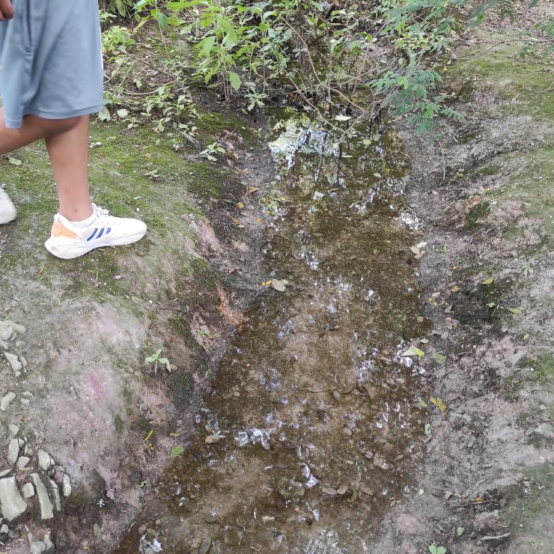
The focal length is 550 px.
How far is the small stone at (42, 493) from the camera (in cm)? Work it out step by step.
Edge pixels: (37, 473), (48, 519)
Actual size ≈ 17.2 cm
Size in pixels = √((48 - 37)² + (519 - 473)²) = 47 px
Depth = focal length × actual size / size in pixels = 550 × 17.2 / 47 = 201.3 cm
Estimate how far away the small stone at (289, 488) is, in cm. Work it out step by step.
Edge pixels: (277, 488), (305, 488)
Actual size ≈ 12.0 cm
Size in pixels = 305 - 277 = 28 px
Depth = focal length × actual size / size in pixels = 550 × 12.0 / 28 = 235.7 cm
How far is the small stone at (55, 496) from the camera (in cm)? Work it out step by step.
Edge pixels: (48, 476), (59, 511)
Actual size ≈ 13.3 cm
Size in pixels = √((59 - 48)² + (511 - 476)²) = 37 px
Depth = focal length × actual size / size in pixels = 550 × 13.3 / 37 = 197.7 cm
